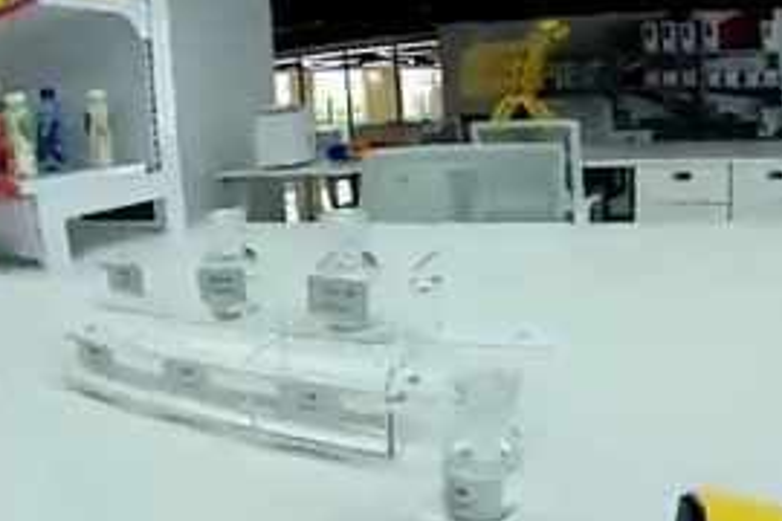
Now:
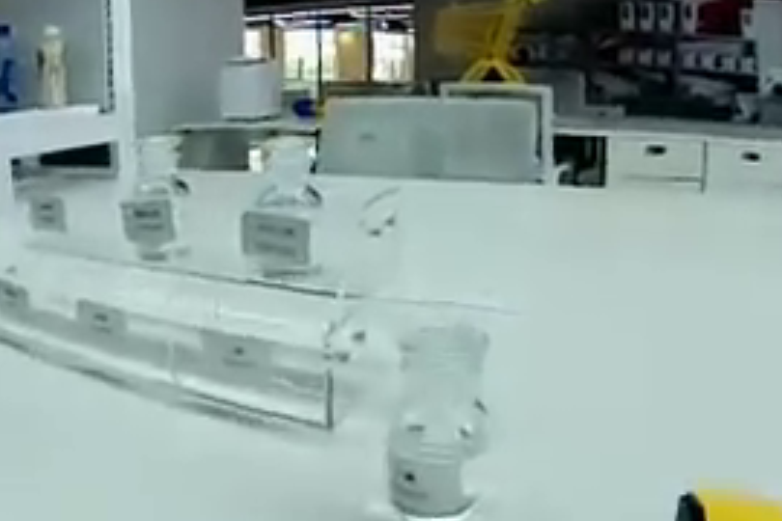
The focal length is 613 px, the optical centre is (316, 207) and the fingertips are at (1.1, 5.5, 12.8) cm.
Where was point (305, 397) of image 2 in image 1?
[370, 434]
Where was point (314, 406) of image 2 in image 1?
[378, 440]
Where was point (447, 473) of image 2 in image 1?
[492, 487]
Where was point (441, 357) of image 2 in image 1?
[485, 393]
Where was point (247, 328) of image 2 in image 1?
[317, 376]
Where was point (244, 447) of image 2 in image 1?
[314, 477]
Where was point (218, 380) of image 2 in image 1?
[293, 422]
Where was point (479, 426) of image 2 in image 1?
[514, 446]
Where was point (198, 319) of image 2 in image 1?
[274, 371]
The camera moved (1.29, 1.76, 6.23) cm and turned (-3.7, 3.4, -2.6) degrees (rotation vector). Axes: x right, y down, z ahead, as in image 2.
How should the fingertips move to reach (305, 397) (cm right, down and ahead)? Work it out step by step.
In image 1: (370, 434)
Lens distortion: too large to triangulate
Estimated depth ≈ 34.8 cm
Right of the camera ≈ -0.7 cm
Down from the camera ≈ 11.2 cm
From the fingertips = (right, down, depth) − fingertips = (-0.7, 11.2, 34.8) − (1.1, 5.5, 12.8) = (-1.8, 5.7, 22.0) cm
Between the fingers? no
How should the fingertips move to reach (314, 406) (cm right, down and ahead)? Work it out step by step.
In image 1: (378, 440)
Lens distortion: too large to triangulate
Estimated depth ≈ 34.7 cm
Right of the camera ≈ -0.2 cm
Down from the camera ≈ 11.7 cm
From the fingertips = (right, down, depth) − fingertips = (-0.2, 11.7, 34.7) − (1.1, 5.5, 12.8) = (-1.3, 6.2, 21.9) cm
Between the fingers? no
